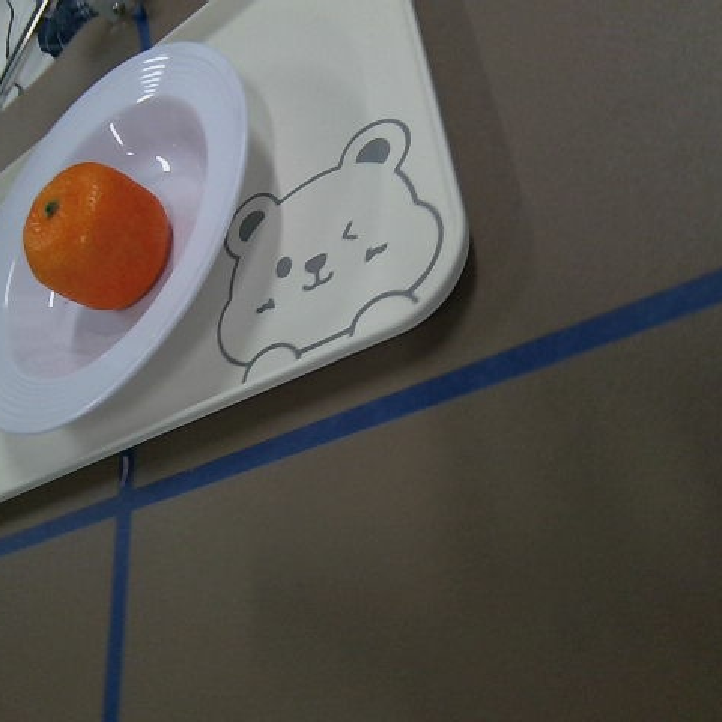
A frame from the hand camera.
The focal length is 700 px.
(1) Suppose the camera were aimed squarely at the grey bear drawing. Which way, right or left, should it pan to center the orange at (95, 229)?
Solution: Left
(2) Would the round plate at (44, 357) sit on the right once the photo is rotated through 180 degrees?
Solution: Yes
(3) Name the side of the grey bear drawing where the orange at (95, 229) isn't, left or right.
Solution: Right
